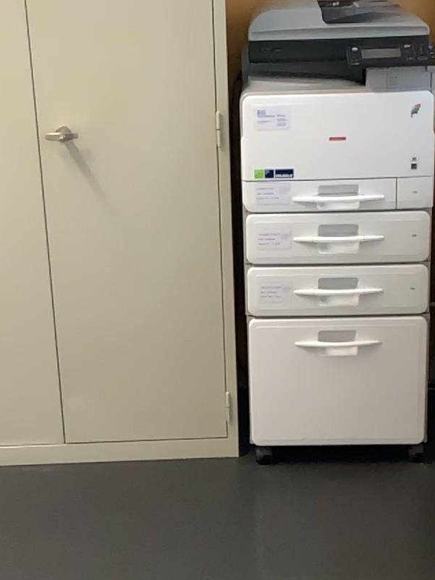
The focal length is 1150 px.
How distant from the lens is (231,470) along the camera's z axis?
3.21 meters

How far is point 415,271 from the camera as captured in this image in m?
3.04

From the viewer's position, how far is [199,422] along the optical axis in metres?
3.28

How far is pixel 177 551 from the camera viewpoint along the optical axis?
2825mm

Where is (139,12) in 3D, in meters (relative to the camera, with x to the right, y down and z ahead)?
(-0.19, -0.70, 2.90)

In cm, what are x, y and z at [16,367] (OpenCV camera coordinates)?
(-56, 22, 322)

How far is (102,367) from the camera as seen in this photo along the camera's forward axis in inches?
127

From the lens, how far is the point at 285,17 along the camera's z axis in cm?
319

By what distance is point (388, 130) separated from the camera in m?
2.93

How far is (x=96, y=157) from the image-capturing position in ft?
9.92

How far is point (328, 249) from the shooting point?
9.95 feet
